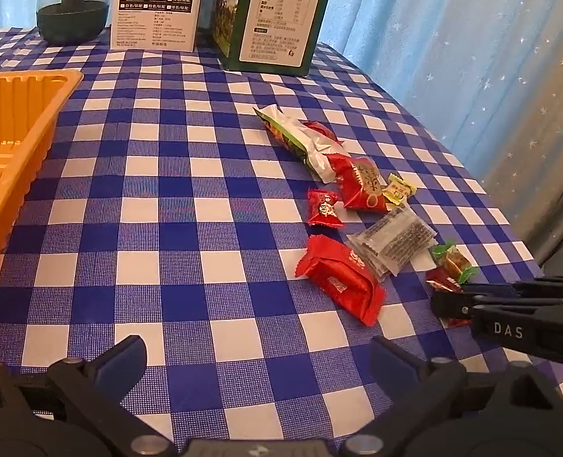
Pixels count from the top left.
In three-dimensional space, how far apart are the surface at (x=43, y=174) and the surface at (x=458, y=170)? In centimetres, please. Reply in plain English. Looks like 46.8 centimetres.
Which object lies further away from the lens, the surface at (x=43, y=174) or the surface at (x=458, y=170)? Reply in plain English. The surface at (x=458, y=170) is further away.
camera-to-surface at (x=512, y=39) minus camera-to-surface at (x=46, y=361)? In centimetres, please. Reply in plain English. The surface at (x=512, y=39) is 54.6 centimetres farther back.
What depth does the camera see the surface at (x=297, y=236) at? In centimetres, please. Reply in plain English. That's 27.8 centimetres.
